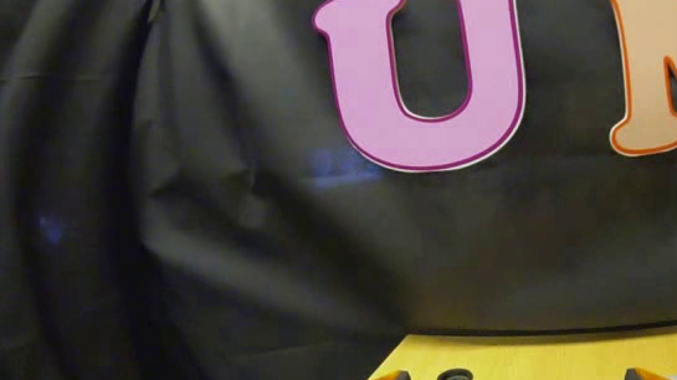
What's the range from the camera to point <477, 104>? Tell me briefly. Point <477, 104> is at a depth of 45.6 centimeters.
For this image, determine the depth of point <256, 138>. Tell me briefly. In this image, the depth of point <256, 138> is roughly 61.7 centimeters.
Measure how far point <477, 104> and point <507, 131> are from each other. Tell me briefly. The vector from point <477, 104> to point <507, 131> has a length of 5.3 centimeters.
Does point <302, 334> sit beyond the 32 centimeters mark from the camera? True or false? True
